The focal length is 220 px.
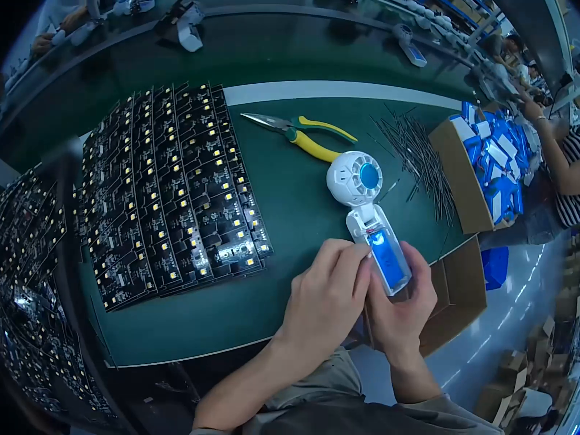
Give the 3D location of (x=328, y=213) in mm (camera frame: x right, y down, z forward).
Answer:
(45, -4, 260)

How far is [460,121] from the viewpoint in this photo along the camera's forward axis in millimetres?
269

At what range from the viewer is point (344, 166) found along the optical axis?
0.730ft

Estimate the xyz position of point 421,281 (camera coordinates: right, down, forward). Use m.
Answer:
(0.139, 0.069, 0.201)

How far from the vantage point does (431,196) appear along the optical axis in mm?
312

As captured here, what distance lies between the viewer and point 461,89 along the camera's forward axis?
0.924ft

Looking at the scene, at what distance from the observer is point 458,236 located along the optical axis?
31.2 cm

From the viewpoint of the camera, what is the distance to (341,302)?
16.4 cm

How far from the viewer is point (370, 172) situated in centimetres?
22.5

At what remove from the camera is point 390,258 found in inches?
9.61

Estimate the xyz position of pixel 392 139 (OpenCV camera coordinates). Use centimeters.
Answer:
(16.2, -12.6, 31.7)

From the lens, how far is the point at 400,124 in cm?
33.1

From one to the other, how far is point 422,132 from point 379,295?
310 millimetres
